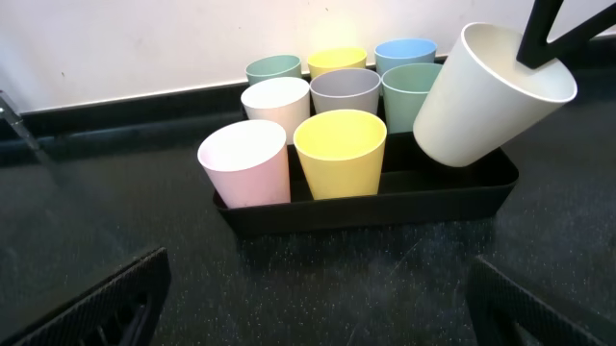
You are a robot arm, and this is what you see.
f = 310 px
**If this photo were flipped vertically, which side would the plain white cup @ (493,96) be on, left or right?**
Right.

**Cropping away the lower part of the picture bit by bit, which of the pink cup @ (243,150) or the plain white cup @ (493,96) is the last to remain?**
The plain white cup.

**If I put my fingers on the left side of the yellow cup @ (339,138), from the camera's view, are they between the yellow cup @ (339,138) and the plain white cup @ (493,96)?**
No.

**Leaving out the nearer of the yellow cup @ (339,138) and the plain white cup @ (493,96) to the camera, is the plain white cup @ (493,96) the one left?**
No.

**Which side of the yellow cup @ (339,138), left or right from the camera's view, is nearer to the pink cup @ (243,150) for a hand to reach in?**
Left.

